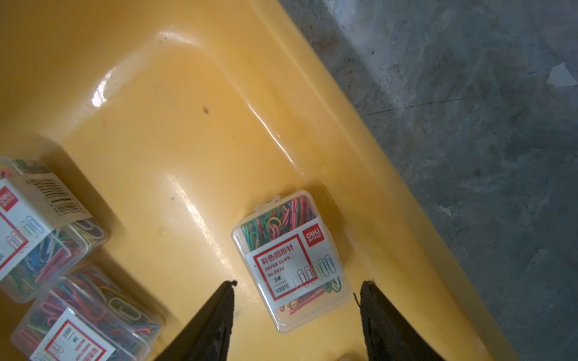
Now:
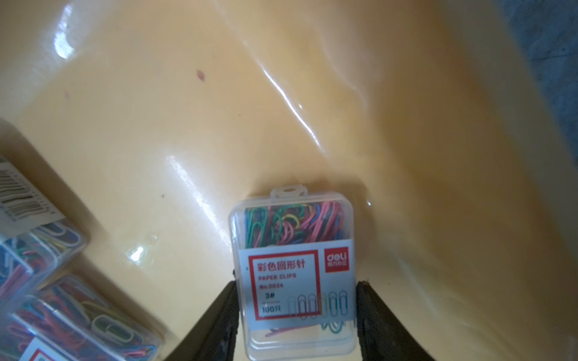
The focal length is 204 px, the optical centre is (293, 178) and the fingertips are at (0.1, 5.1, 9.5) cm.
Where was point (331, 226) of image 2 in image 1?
[303, 214]
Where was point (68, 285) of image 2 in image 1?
[89, 273]
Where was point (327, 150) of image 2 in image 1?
[297, 164]
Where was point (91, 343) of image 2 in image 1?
[108, 318]
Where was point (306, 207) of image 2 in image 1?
[281, 207]
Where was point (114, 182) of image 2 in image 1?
[134, 188]
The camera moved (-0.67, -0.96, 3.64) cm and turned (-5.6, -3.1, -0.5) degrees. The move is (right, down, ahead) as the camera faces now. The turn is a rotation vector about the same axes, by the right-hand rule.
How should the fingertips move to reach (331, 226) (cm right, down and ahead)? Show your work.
Match in image 1: (303, 214)
Lens distortion: small
Without the rotation = (303, 214) rotated by (5.6, 3.1, 0.5) degrees = (314, 194)
Disparity in y = 194 − 226 = -32 px
Pixels from centre = 194 − 178 = 16 px
Depth = (focal length × move down − pixels from centre × move ahead) ÷ disparity = (204 × (-0.96) − 16 × 3.64) ÷ (-32) = (-195.84 − 58.24) ÷ (-32) = -254.08 ÷ (-32) = 7.9 cm
Right of the camera ≈ 1.5 cm
Down from the camera ≈ 1.7 cm
Offset = (right, down, depth) − fingertips = (1.5, 1.7, 7.9) − (0.1, 5.1, 9.5) = (1.4, -3.4, -1.6) cm
Between the fingers? no
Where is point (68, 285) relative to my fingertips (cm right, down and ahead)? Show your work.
Match in image 1: (89, 273)
Lens distortion: small
Without the rotation = (89, 273) rotated by (5.6, 3.1, 0.5) degrees = (116, 244)
Disparity in x = 116 − 68 = 48 px
Pixels from centre = 116 − 293 = -177 px
Depth = (focal length × move right − pixels from centre × move ahead) ÷ disparity = (204 × (-0.67) − (-177) × 3.64) ÷ 48 = (-136.68 − (-644.28)) ÷ 48 = 507.6 ÷ 48 = 10.6 cm
Right of the camera ≈ -11.8 cm
Down from the camera ≈ 5.2 cm
Offset = (right, down, depth) − fingertips = (-11.8, 5.2, 10.6) − (0.1, 5.1, 9.5) = (-11.9, 0.1, 1.1) cm
Between the fingers? no
